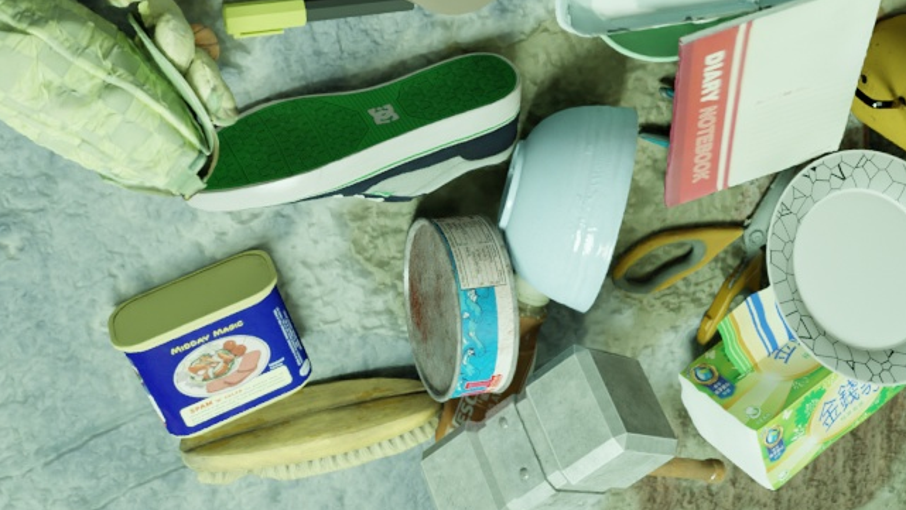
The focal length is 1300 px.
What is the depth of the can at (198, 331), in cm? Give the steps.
Opposite edges: (113, 345), (278, 278)
True size across the view ≈ 12.4 cm
Apparent size = √((278 − 113)² + (345 − 278)²) = 178 px
Distance = focal length × true size / apparent size = 1300 × 12.4 / 178 = 90.6 cm
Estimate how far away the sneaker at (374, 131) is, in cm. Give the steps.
Opposite edges: (188, 199), (519, 118)
True size across the view ≈ 22.8 cm
Apparent size = √((519 − 188)² + (199 − 118)²) = 341 px
Distance = focal length × true size / apparent size = 1300 × 22.8 / 341 = 86.9 cm
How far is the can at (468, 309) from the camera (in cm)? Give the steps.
Opposite edges: (450, 217), (471, 396)
True size across the view ≈ 12.8 cm
Apparent size = √((471 − 450)² + (396 − 217)²) = 180 px
Distance = focal length × true size / apparent size = 1300 × 12.8 / 180 = 92.4 cm
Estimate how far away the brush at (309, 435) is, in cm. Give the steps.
Opposite edges: (184, 464), (435, 402)
True size across the view ≈ 19.3 cm
Apparent size = √((435 − 184)² + (464 − 402)²) = 259 px
Distance = focal length × true size / apparent size = 1300 × 19.3 / 259 = 96.9 cm
